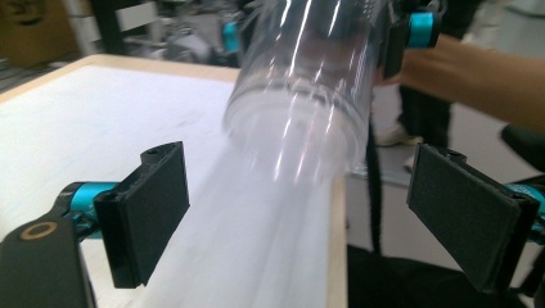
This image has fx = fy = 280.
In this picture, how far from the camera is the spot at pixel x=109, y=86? about 19.5 inches
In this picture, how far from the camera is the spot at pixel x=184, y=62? about 73.5 inches
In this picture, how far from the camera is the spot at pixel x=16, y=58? about 75.7 inches
